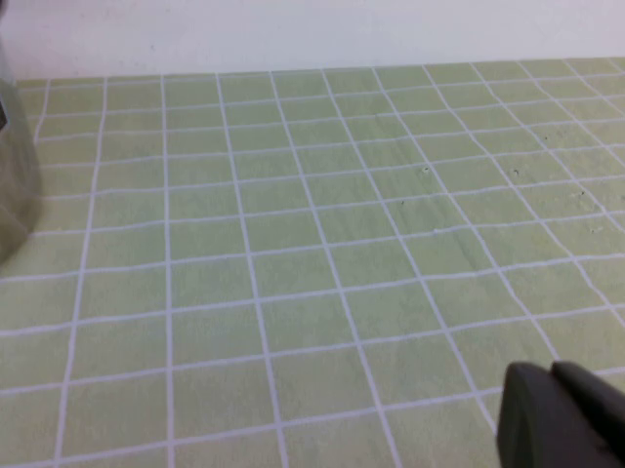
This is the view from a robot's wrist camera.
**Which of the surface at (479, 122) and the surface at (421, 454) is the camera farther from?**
The surface at (479, 122)

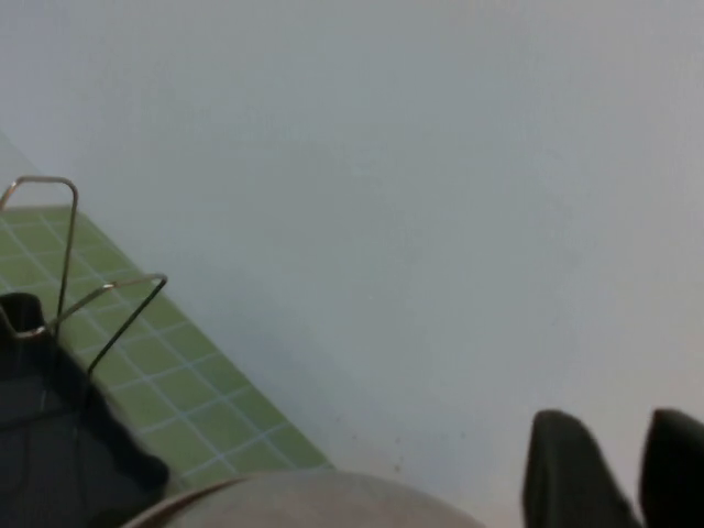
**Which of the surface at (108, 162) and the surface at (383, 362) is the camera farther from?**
The surface at (108, 162)

